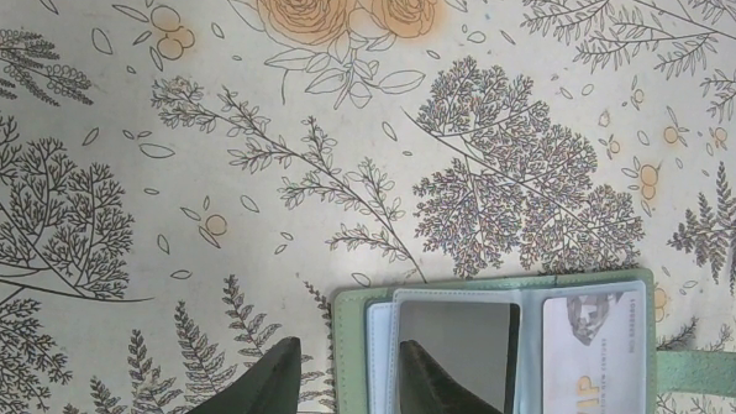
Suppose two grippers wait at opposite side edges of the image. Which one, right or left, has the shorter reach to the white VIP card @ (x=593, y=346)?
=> right
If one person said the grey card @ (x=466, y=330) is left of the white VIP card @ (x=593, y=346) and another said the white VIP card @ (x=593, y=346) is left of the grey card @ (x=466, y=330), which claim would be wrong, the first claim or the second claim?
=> the second claim
